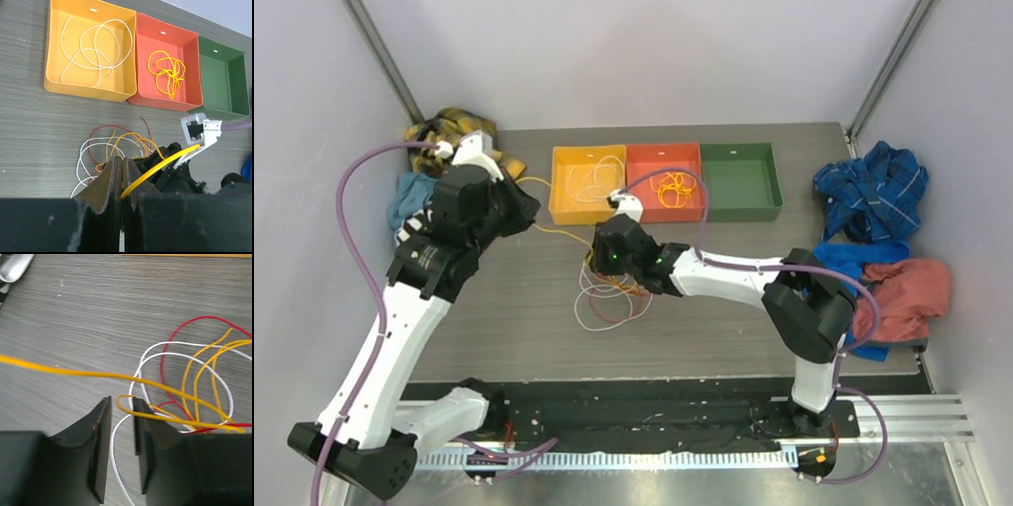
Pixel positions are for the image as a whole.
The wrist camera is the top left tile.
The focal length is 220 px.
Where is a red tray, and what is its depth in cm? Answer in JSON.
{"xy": [193, 78], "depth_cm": 57.2}
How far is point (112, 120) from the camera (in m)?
0.490
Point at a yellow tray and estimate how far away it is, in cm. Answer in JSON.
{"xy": [121, 67], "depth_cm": 52.1}
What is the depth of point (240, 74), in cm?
65.6
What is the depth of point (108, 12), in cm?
48.2
